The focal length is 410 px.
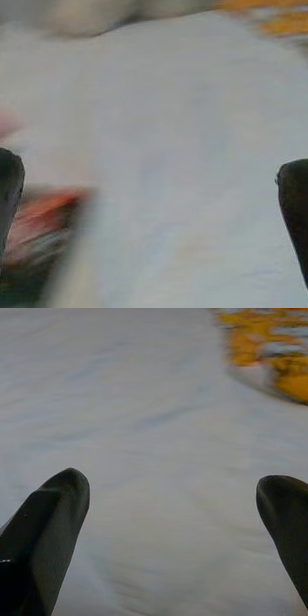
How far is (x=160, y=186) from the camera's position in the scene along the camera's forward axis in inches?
18.02

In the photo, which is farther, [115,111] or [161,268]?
[115,111]

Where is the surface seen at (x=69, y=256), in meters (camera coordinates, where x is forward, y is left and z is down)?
(0.357, 0.074, 0.091)

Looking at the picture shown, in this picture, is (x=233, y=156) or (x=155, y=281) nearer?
(x=155, y=281)

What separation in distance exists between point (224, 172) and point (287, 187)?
38.1 cm

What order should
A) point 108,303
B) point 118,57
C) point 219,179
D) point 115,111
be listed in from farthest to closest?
point 118,57
point 115,111
point 219,179
point 108,303

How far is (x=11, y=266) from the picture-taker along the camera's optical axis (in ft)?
1.115

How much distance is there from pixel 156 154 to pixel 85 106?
0.206 meters

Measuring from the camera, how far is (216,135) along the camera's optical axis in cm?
56.1

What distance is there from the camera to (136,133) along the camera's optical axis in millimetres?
570

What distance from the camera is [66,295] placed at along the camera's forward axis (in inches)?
12.74

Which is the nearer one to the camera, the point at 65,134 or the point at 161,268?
the point at 161,268

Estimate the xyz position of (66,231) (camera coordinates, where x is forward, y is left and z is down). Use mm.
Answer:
(381, 83, 74)

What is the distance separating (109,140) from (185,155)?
0.109m

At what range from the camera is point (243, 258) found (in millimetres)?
364

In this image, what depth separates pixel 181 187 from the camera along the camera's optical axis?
1.495 feet

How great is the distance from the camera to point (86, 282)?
33.6cm

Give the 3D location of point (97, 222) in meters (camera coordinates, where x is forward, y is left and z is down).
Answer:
(0.402, 0.056, 0.067)

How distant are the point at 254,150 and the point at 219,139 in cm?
5.0

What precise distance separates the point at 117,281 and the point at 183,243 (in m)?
0.073

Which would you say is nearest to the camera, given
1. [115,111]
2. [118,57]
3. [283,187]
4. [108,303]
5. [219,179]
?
[283,187]

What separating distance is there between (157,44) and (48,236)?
66.8cm

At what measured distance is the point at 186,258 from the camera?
1.193 feet
